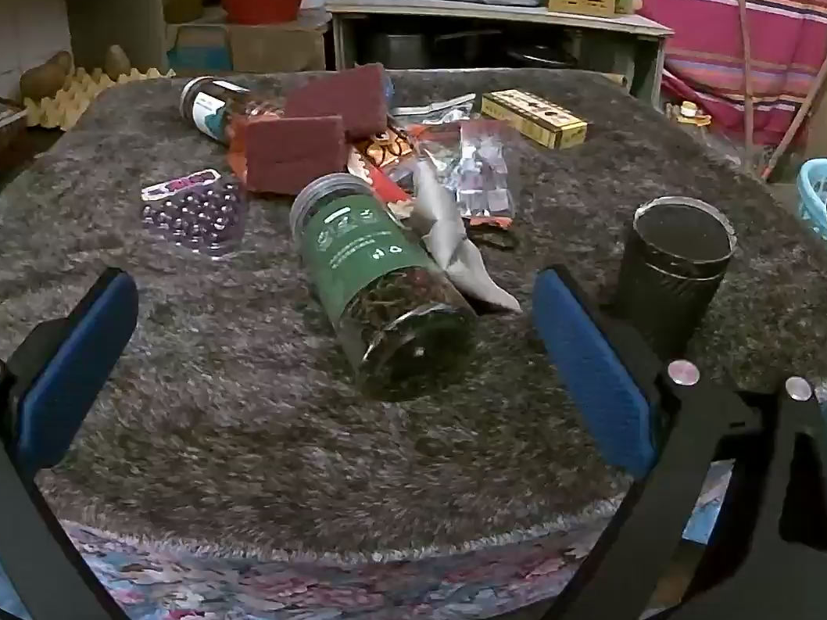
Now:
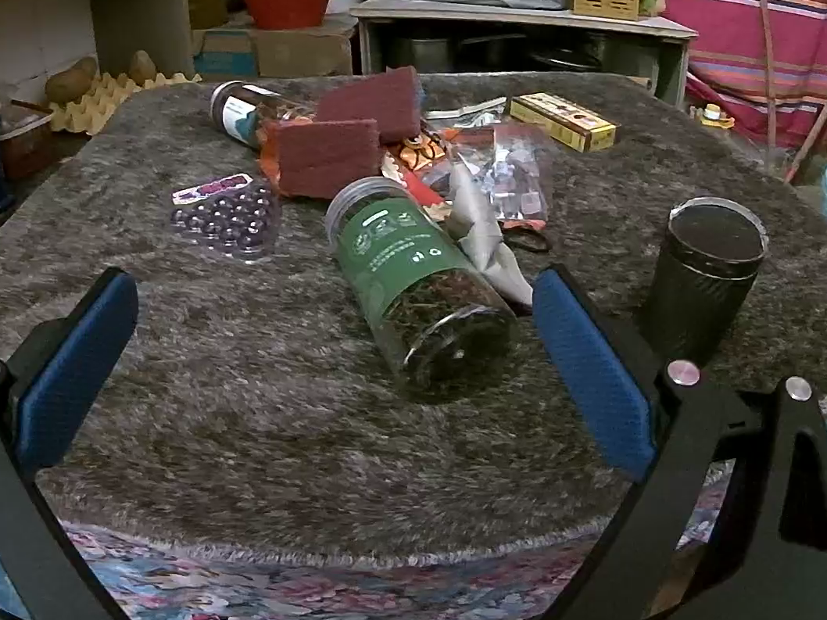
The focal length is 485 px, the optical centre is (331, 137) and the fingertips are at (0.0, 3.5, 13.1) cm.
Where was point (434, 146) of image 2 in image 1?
[401, 142]
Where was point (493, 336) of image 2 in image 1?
[454, 334]
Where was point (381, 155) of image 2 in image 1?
[347, 152]
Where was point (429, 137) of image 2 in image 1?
[396, 133]
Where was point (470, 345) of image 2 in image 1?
[432, 343]
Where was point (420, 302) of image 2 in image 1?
[380, 299]
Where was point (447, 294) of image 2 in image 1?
[406, 291]
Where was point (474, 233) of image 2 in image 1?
[436, 230]
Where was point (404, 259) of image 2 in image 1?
[364, 257]
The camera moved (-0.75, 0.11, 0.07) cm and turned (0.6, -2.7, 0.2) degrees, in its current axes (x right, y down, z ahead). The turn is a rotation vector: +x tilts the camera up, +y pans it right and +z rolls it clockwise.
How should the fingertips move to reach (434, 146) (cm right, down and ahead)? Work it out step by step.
In image 1: (401, 142)
Lens distortion: small
With the camera's turn undone = (401, 142) rotated by (-0.6, 2.7, -0.2) degrees = (425, 147)
Disparity in x = 425 - 434 = -9 px, too small to triangulate
Depth ~ 35.9 cm
Right of the camera ~ 7.8 cm
Down from the camera ~ 0.7 cm
From the fingertips = (right, down, depth) - fingertips = (7.8, 0.7, 35.9) - (0.0, 3.5, 13.1) = (7.8, -2.8, 22.8) cm
Between the fingers? no
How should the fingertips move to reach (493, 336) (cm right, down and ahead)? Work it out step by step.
In image 1: (454, 334)
Lens distortion: too large to triangulate
Depth ~ 18.3 cm
Right of the camera ~ 6.8 cm
Down from the camera ~ 8.4 cm
From the fingertips = (right, down, depth) - fingertips = (6.8, 8.4, 18.3) - (0.0, 3.5, 13.1) = (6.8, 4.9, 5.2) cm
Between the fingers? no
